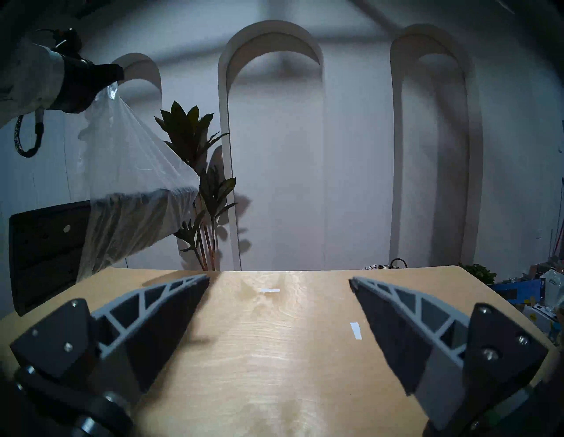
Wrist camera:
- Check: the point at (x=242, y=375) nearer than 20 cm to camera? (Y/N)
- N.
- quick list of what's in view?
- plant, clear plastic bag, gripper fingers, table, arched niches, clutter at right
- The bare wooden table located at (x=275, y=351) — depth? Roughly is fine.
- 33 cm.
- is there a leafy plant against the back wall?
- Yes, there's a tall leafy one on the left.
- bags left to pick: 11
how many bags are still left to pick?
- 11 bags
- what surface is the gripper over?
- a light wooden tabletop
